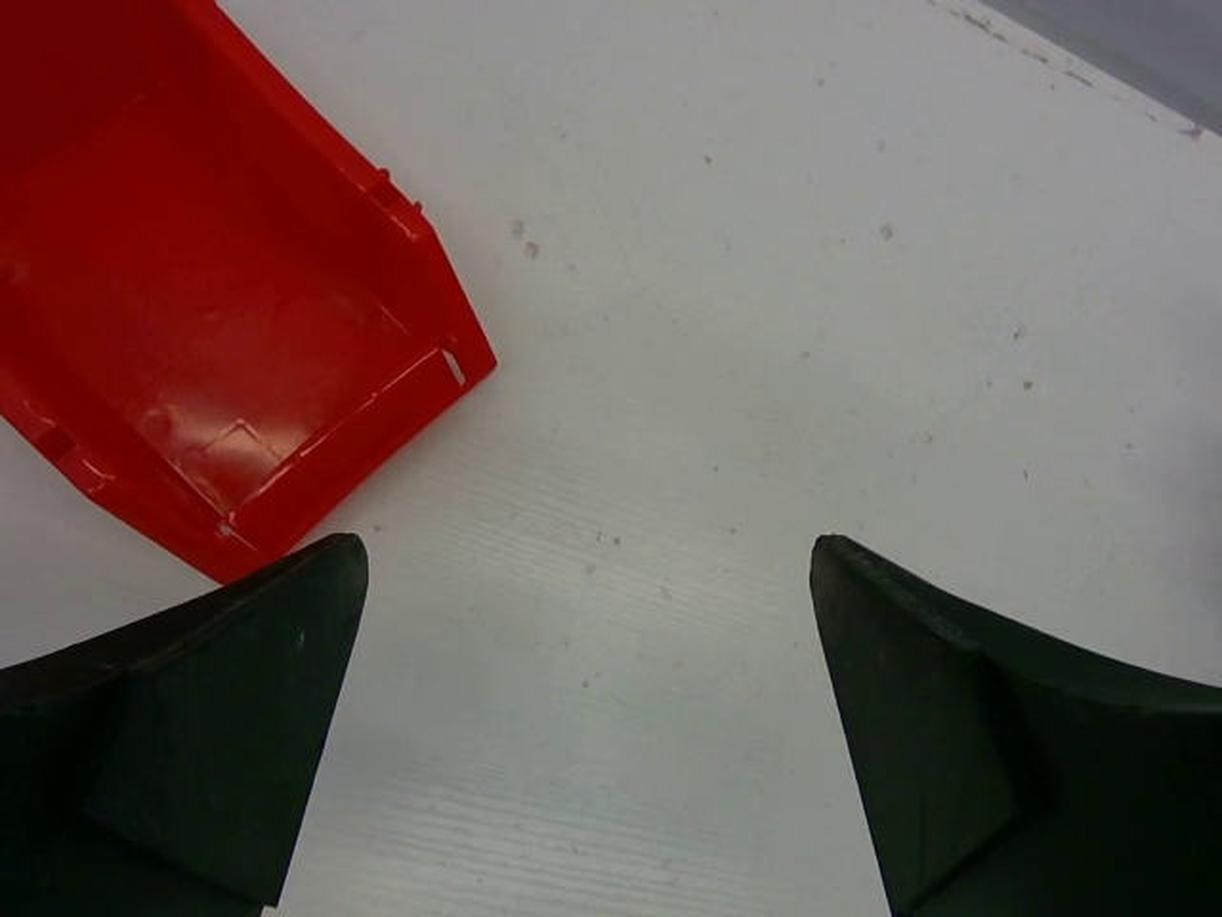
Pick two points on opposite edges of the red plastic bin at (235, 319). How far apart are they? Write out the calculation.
Real span ≈ 12.2 cm
Opposite edges: (13, 424), (319, 117)
Span in pixels = √((319 − 13)² + (424 − 117)²) = 433 px
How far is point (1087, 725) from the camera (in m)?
0.064
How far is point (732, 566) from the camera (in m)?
0.326
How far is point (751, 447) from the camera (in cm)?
33.7
